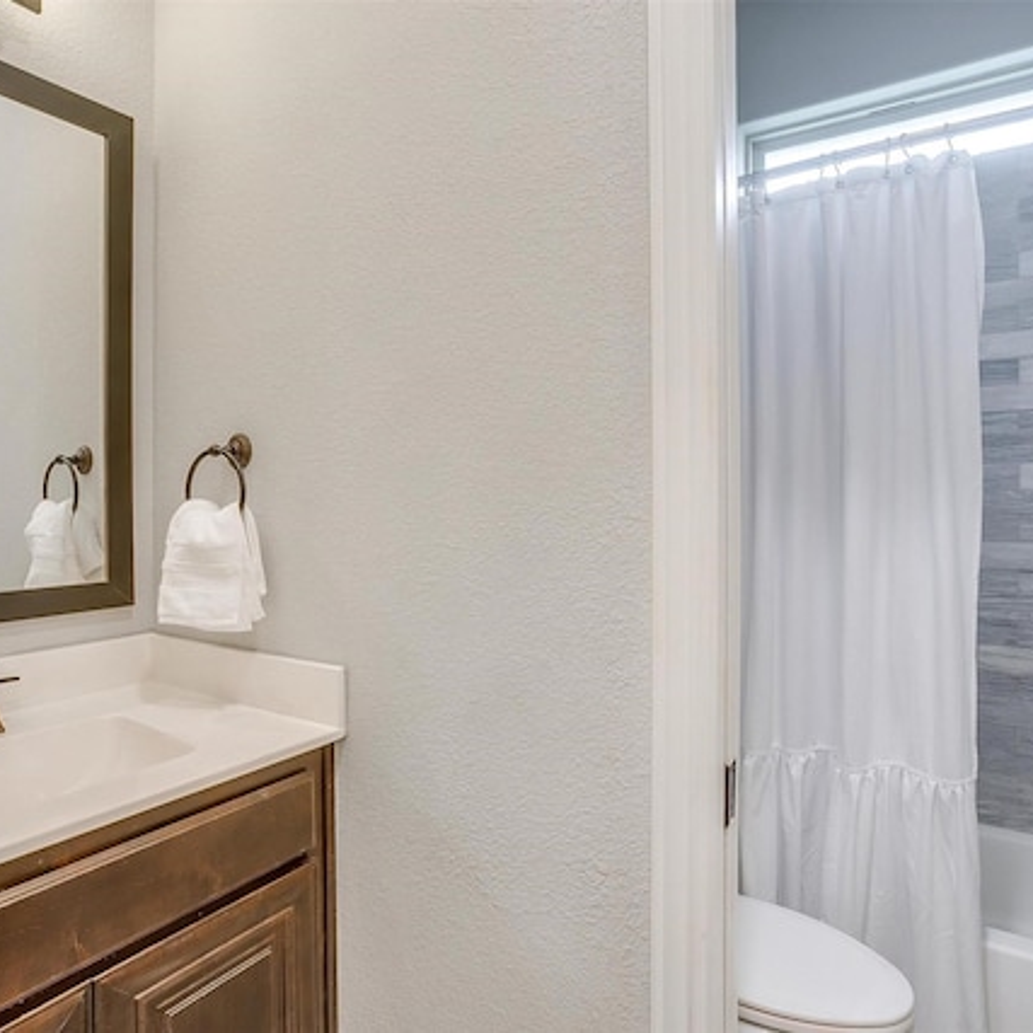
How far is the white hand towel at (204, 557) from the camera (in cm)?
118.6
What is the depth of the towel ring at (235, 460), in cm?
127.9
